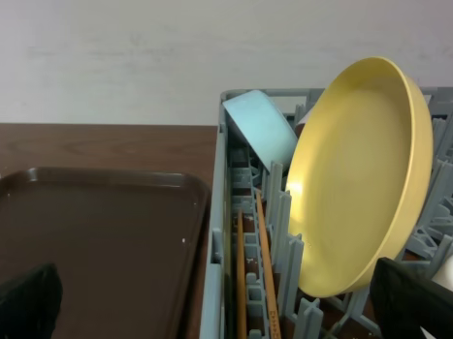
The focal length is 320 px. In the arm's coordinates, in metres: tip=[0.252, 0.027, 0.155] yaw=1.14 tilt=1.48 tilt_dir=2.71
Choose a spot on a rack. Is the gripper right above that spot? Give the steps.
Rack: at (217, 253)
Where the gripper would land: below the image
Offset right in the image ≈ 0.001 m
Offset up in the image ≈ 0.091 m
Image right, in the arm's axes = (cos(yaw), sin(yaw)) = (cos(1.14), sin(1.14)) = (0.418, 0.909)
Image up, in the arm's axes = (-sin(yaw), cos(yaw)) = (-0.909, 0.418)
Move = offset right * image right + offset up * image up = 0.001 * (0.418, 0.909) + 0.091 * (-0.909, 0.418) = (-0.082, 0.039) m
Goal = tip + move = (0.252, 0.027) + (-0.082, 0.039) = (0.170, 0.066) m
Length of the move = sqrt((-0.082)^2 + 0.039^2) = 0.091 m
Lined up (within 0.02 m)? 0.091 >= 0.02, so no
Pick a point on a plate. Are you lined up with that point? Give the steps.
Plate: at (358, 174)
Where the gripper would land: below the image
Offset right in the image ≈ 0.118 m
Offset up in the image ≈ 0.159 m
Image right, in the arm's axes = (cos(yaw), sin(yaw)) = (cos(1.14), sin(1.14)) = (0.418, 0.909)
Image up, in the arm's axes = (-sin(yaw), cos(yaw)) = (-0.909, 0.418)
Move = offset right * image right + offset up * image up = 0.118 * (0.418, 0.909) + 0.159 * (-0.909, 0.418) = (-0.095, 0.174) m
Goal = tip + move = (0.252, 0.027) + (-0.095, 0.174) = (0.157, 0.201) m
Length of the move = sqrt((-0.095)^2 + 0.174^2) = 0.198 m
Lined up (within 0.02 m)? 0.198 >= 0.02, so no
